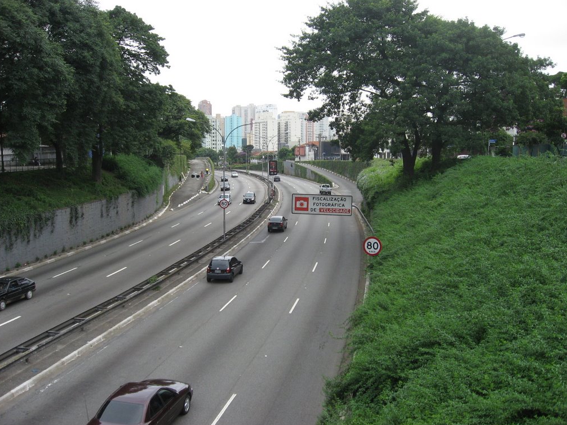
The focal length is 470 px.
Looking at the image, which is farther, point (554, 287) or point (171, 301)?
point (171, 301)

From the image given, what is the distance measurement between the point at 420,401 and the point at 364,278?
17.3 m

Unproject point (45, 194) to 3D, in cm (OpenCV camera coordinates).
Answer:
(-1700, -129, 3373)

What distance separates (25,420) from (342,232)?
32664 millimetres

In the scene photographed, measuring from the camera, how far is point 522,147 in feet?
110

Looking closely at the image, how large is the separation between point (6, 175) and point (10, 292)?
15897 millimetres

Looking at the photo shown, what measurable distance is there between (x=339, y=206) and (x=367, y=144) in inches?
444

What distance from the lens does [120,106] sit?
1451 inches

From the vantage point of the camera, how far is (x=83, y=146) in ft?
112

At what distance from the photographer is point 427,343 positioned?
39.0 ft

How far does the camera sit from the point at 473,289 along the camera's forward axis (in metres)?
13.2

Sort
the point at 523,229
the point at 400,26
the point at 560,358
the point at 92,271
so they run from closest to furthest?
the point at 560,358 < the point at 523,229 < the point at 92,271 < the point at 400,26

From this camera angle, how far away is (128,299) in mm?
21280

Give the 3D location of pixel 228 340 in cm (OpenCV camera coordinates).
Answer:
(-206, 480, 1769)

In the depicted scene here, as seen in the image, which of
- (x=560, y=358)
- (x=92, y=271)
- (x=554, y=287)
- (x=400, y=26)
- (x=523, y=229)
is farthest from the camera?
(x=400, y=26)

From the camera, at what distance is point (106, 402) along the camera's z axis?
1092 centimetres

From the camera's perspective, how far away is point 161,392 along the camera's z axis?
11.4 metres

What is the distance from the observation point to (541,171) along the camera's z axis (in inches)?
820

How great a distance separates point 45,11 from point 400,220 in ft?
81.5

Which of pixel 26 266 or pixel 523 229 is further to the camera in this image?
pixel 26 266

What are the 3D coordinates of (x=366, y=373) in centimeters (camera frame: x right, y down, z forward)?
(211, 413, 1209)

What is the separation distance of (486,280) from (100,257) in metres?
26.4

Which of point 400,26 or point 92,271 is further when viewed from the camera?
point 400,26
